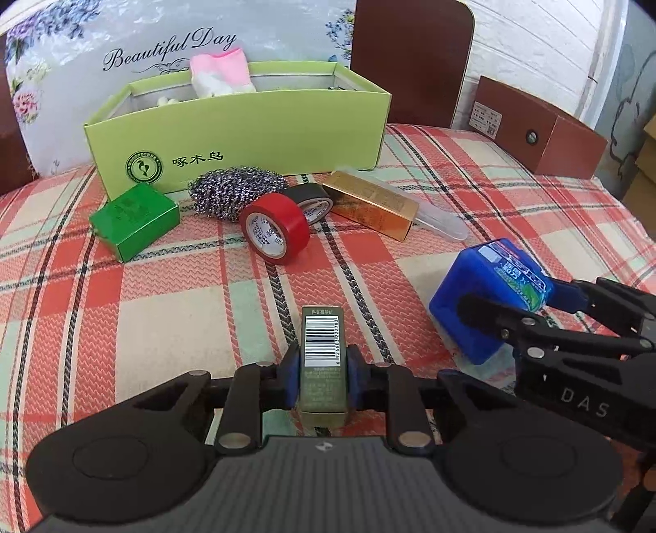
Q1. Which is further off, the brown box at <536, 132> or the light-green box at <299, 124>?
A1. The brown box.

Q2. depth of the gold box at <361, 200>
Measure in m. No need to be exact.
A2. About 0.24 metres.

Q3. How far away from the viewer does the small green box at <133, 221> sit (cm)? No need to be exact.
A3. About 20 centimetres.

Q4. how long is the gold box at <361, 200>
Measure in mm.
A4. About 79 millimetres.

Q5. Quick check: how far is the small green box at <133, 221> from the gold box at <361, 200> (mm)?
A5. About 182 millimetres.

